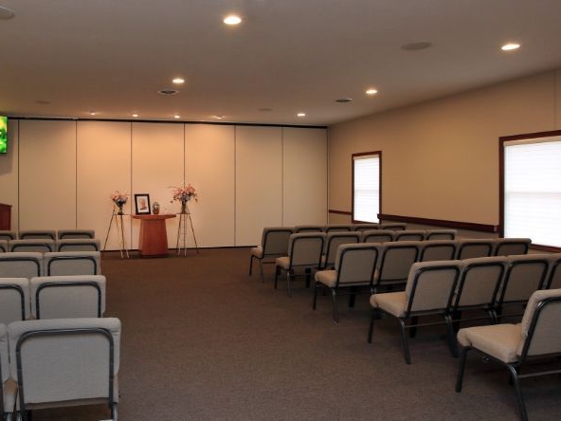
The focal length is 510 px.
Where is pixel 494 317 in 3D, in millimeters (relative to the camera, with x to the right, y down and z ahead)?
(1952, 976, 4769)

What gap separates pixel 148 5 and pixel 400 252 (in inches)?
141

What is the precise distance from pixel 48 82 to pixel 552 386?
7310 millimetres

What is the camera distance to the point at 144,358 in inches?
174

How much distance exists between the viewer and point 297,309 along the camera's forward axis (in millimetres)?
6291

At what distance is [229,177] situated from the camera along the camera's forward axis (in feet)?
41.7

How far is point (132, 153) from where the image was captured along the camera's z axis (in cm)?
1191

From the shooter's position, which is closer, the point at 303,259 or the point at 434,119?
the point at 303,259

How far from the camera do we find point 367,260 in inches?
222

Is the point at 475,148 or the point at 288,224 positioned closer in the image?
the point at 475,148

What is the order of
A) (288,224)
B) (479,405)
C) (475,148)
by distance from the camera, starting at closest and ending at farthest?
(479,405), (475,148), (288,224)

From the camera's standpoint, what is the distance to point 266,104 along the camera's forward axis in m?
9.80

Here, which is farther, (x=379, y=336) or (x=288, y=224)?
(x=288, y=224)

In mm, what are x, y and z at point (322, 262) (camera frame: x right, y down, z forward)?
(590, 728, 7221)

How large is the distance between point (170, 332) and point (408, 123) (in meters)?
6.73

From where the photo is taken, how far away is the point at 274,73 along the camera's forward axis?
23.3ft

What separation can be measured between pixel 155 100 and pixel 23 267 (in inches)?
210

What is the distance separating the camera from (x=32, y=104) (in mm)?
9592

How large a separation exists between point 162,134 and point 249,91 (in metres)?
4.35

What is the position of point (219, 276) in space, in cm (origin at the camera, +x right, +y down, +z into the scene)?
(-104, 112, 863)

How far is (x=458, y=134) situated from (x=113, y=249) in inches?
310

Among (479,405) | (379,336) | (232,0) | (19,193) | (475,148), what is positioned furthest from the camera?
(19,193)

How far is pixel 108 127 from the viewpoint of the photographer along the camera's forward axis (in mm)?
11725
